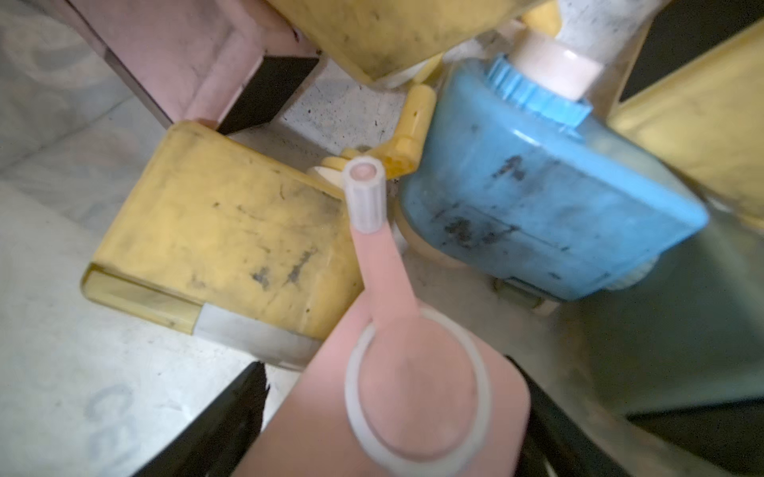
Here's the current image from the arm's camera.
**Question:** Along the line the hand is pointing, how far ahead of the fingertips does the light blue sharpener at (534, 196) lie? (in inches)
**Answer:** Around 0.6in to go.

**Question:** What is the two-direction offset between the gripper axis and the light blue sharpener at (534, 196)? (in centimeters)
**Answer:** You'd move 4.9cm right and 5.9cm up.

